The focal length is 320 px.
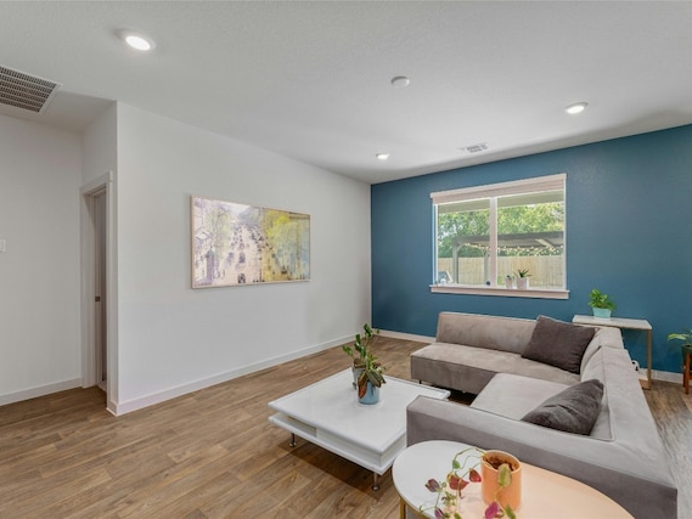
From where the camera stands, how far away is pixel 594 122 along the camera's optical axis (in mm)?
3116

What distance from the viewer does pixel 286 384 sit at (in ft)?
11.1

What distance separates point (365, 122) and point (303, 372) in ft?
9.30

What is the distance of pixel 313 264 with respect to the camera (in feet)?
15.2

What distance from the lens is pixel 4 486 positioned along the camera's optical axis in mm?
1958

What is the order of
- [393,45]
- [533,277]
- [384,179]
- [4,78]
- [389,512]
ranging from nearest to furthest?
[389,512]
[393,45]
[4,78]
[533,277]
[384,179]

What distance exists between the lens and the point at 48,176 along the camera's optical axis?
3317 mm

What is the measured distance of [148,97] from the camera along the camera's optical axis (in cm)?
274

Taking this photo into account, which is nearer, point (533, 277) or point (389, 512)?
point (389, 512)

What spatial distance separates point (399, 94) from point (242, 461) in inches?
116

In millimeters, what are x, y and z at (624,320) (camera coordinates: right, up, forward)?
(3067, -668, 3414)

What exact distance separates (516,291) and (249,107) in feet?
12.6

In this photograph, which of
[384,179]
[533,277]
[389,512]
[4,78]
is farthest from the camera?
[384,179]

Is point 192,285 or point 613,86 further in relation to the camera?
point 192,285

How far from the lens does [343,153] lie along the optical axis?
13.4 ft

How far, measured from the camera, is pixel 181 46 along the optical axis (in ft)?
6.80

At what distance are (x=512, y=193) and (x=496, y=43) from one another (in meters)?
2.69

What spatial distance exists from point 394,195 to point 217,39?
12.6 ft

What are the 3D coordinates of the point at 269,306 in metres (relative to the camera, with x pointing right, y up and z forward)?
(-0.95, -0.59, 4.03)

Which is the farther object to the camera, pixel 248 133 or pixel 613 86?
pixel 248 133

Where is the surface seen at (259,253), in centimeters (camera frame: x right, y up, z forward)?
(-104, 7, 391)

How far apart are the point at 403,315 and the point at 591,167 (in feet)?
10.7

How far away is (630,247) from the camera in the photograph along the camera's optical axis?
11.5 ft
